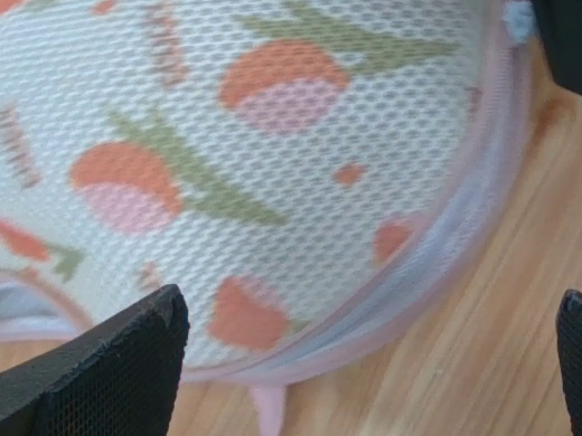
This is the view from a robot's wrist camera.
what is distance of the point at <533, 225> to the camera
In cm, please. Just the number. 20.5
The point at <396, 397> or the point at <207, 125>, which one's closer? point at <207, 125>
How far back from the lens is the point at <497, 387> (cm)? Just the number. 20.6
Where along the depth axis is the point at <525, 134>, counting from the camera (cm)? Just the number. 20.7
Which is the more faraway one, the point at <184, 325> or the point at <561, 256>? point at <561, 256>
